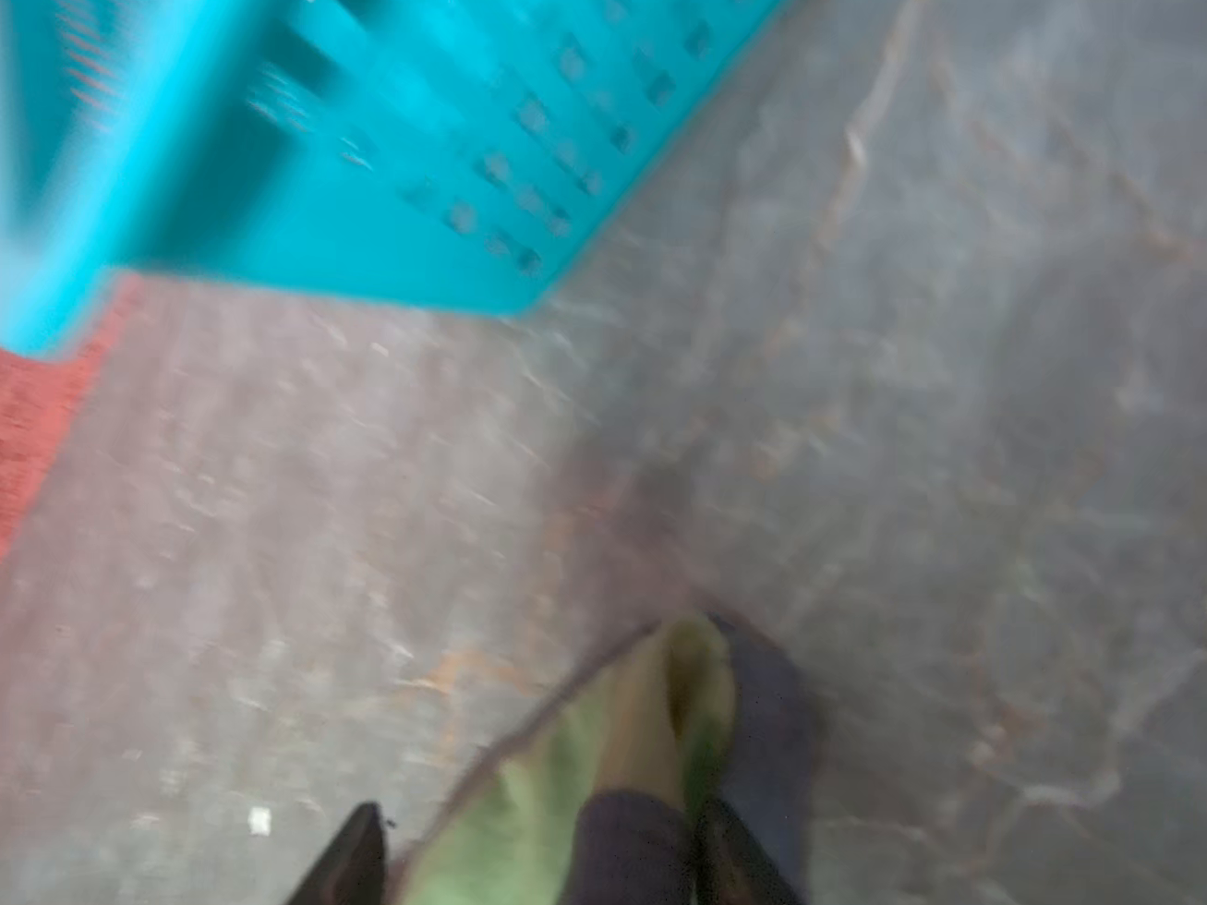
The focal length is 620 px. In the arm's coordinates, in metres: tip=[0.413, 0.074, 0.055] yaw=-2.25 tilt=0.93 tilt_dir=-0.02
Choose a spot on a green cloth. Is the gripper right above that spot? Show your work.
Green cloth: at (484, 876)
Where the gripper would land: (659, 784)
Error right in the image ≈ -0.038 m
Error up in the image ≈ -0.020 m
Image right, in the arm's axes = (cos(yaw), sin(yaw)) = (cos(-2.25), sin(-2.25)) = (-0.628, -0.778)
Image up, in the arm's axes = (-sin(yaw), cos(yaw)) = (0.778, -0.628)
Move = error right × image right + error up × image up = -0.038 × (-0.628, -0.778) + (-0.020) × (0.778, -0.628) = (0.008, 0.042) m
Goal = tip + move = (0.413, 0.074) + (0.008, 0.042) = (0.421, 0.116) m
Length of the move = √(0.008² + 0.042²) = 0.043 m
Lined up (within 0.02 m)? 0.043 ≥ 0.02, so no
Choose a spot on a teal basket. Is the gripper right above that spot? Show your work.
Teal basket: at (380, 122)
Where the gripper would land: (659, 784)
Error right in the image ≈ -0.002 m
Error up in the image ≈ 0.098 m
Image right, in the arm's axes = (cos(yaw), sin(yaw)) = (cos(-2.25), sin(-2.25)) = (-0.628, -0.778)
Image up, in the arm's axes = (-sin(yaw), cos(yaw)) = (0.778, -0.628)
Move = error right × image right + error up × image up = -0.002 × (-0.628, -0.778) + 0.098 × (0.778, -0.628) = (0.077, -0.060) m
Goal = tip + move = (0.413, 0.074) + (0.077, -0.060) = (0.490, 0.014) m
Length of the move = √(0.077² + (-0.060)²) = 0.098 m
Lined up (within 0.02 m)? 0.098 ≥ 0.02, so no
